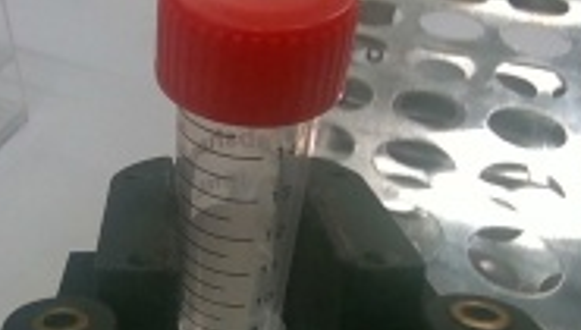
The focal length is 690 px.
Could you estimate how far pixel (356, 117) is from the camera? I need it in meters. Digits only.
0.178

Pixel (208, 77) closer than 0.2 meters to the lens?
Yes

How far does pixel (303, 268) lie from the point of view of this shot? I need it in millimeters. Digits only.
90

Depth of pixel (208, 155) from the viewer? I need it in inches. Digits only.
3.0

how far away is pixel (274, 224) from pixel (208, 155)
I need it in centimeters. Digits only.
1.4

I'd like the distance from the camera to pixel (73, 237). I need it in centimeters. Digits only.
23.5

